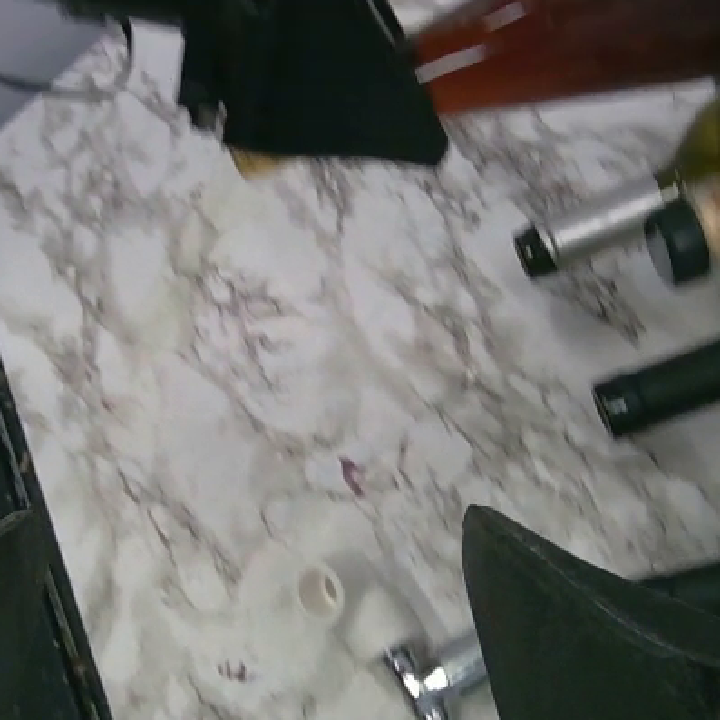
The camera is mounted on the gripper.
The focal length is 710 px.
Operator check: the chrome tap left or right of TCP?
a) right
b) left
a) right
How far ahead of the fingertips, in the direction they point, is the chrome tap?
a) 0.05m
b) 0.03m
a) 0.05m
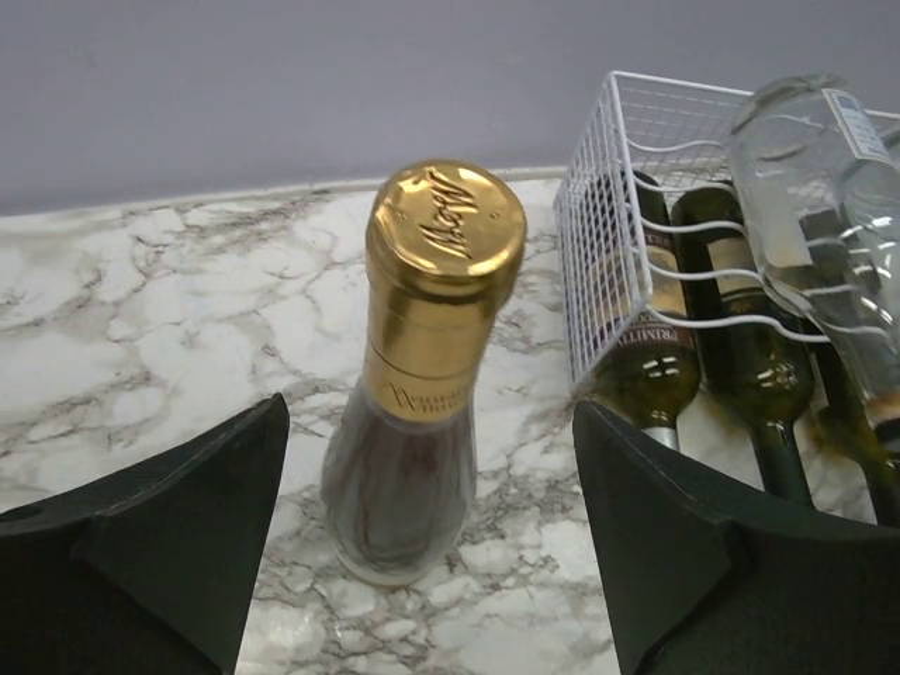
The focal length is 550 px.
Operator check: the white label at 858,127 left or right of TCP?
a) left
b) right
b) right
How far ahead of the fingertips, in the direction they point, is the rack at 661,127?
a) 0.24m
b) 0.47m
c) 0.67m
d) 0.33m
d) 0.33m
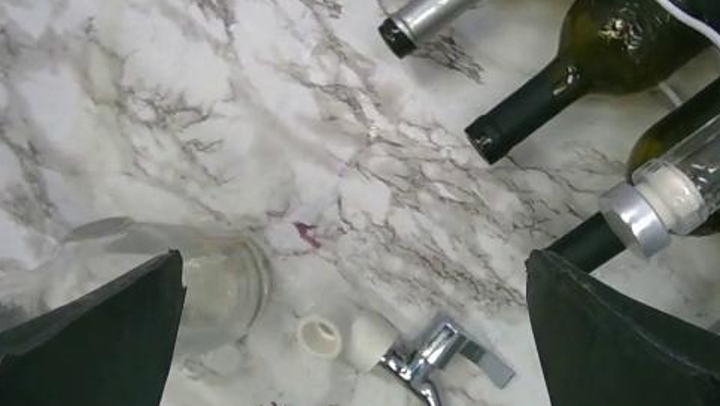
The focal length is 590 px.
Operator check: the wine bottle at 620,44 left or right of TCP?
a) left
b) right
b) right
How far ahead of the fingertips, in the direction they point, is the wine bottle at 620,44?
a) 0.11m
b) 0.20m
b) 0.20m
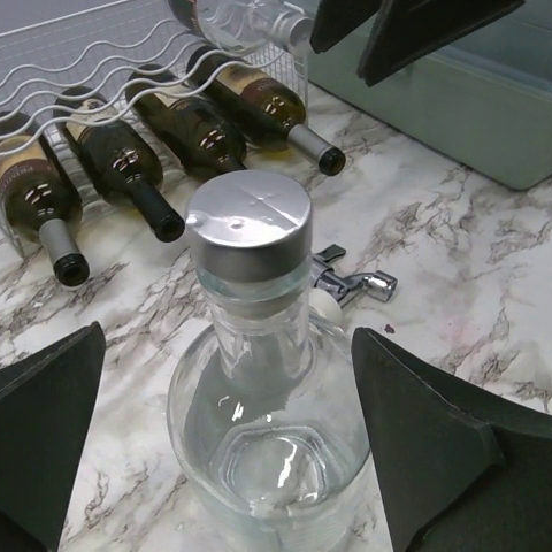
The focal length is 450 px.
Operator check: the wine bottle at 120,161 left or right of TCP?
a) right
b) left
b) left
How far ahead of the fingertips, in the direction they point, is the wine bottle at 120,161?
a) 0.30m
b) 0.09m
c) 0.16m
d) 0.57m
a) 0.30m
